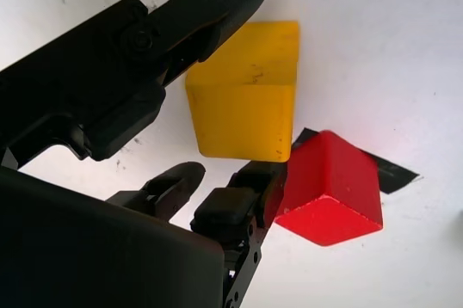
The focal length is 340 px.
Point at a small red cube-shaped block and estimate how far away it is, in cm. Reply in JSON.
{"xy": [330, 206], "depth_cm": 18.8}
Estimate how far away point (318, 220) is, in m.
0.203
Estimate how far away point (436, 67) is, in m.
0.165
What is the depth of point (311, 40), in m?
0.169
